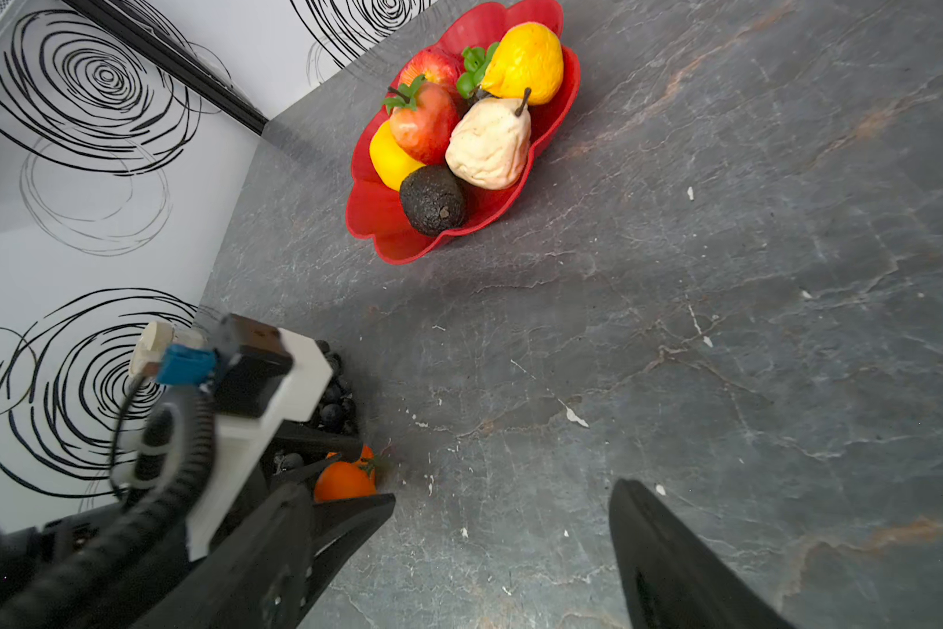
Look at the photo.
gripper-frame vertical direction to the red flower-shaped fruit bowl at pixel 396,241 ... Down
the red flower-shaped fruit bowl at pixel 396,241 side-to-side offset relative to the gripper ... Left by 52 mm
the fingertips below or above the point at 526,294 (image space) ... Below
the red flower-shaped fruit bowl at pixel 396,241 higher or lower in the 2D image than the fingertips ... Higher
